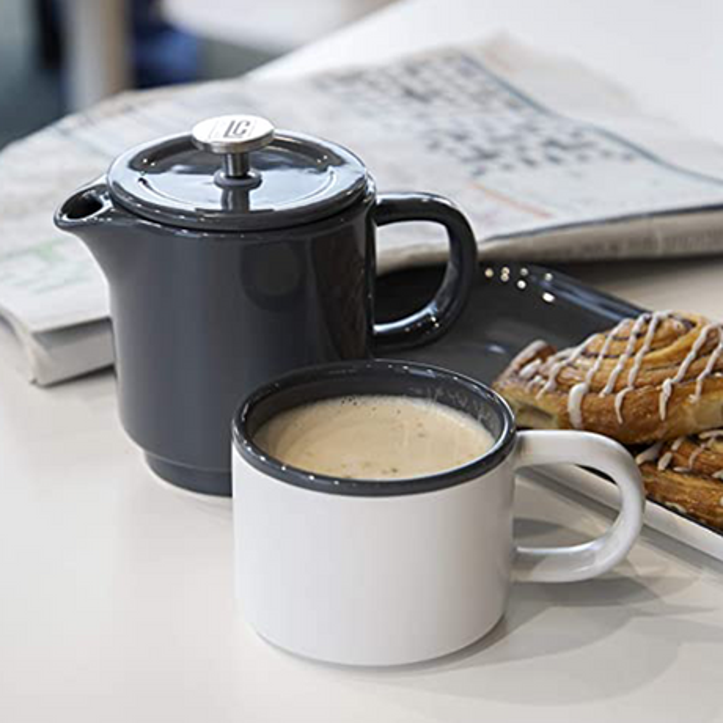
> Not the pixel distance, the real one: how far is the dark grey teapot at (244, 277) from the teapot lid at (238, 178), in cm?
3.9
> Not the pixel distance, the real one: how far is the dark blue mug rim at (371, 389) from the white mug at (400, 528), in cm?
7.7
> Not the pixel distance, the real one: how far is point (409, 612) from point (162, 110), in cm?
54.8
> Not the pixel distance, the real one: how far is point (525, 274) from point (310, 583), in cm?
30.1
